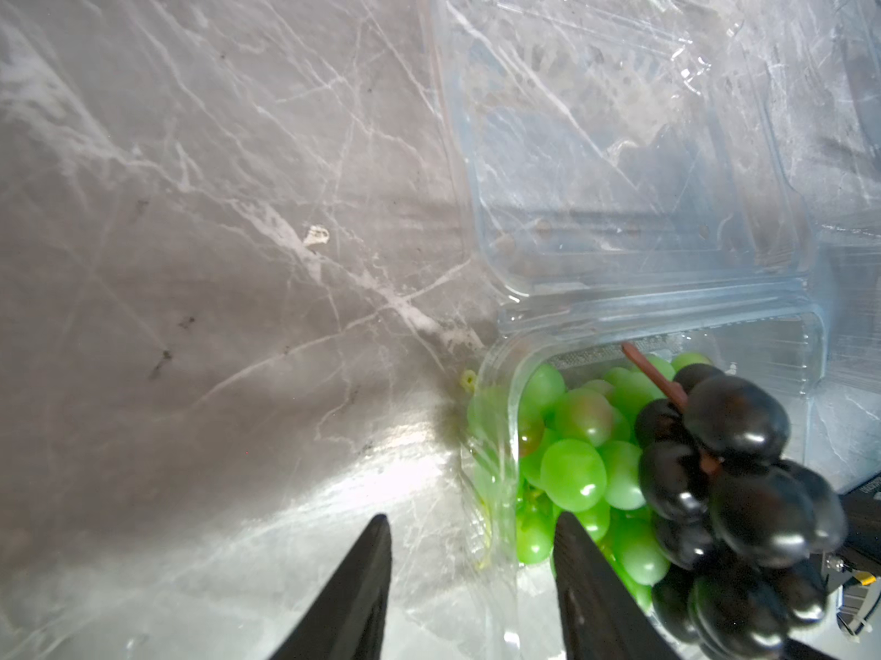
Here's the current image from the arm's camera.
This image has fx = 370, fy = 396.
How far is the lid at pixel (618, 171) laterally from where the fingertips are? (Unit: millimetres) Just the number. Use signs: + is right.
67
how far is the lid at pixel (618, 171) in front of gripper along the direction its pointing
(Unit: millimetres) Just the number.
124
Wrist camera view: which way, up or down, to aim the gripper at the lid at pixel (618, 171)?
up
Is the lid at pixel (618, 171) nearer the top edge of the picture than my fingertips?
yes
